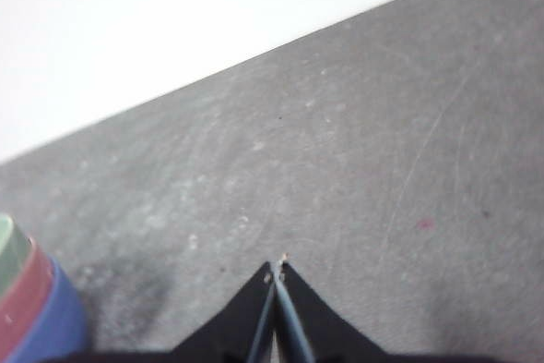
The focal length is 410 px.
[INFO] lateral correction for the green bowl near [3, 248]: Left
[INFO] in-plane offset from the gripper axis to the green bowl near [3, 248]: Left by 167 mm; down by 52 mm
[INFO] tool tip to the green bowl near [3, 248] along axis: 112 mm
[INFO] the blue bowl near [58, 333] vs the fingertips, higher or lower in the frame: Lower
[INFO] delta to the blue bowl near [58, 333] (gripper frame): Left by 136 mm; down by 105 mm; forward by 97 mm
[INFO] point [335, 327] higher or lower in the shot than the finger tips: Lower
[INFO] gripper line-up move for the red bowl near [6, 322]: Left by 151 mm; down by 81 mm
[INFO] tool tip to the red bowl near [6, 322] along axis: 77 mm
